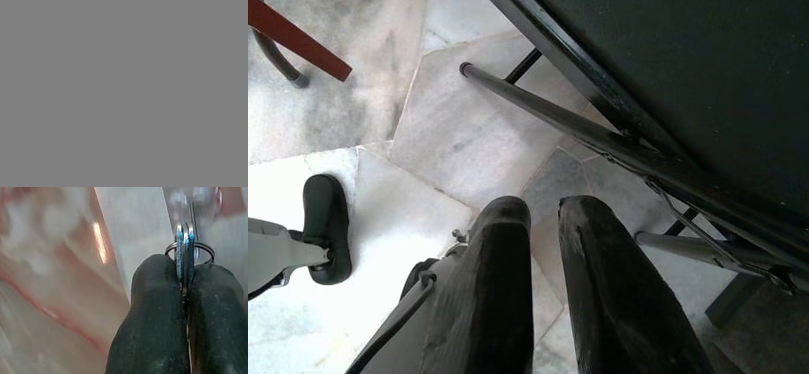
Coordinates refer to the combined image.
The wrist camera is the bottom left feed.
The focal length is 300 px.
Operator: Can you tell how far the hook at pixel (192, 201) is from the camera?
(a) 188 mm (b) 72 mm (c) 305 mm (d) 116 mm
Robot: d
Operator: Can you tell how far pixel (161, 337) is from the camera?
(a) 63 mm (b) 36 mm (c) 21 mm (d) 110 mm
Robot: a
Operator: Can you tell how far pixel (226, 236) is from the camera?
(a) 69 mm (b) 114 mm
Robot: b
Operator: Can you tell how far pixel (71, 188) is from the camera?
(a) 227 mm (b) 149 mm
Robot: b
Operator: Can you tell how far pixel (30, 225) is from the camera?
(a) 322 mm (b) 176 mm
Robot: b
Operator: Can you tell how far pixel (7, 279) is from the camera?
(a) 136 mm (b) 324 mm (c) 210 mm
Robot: c
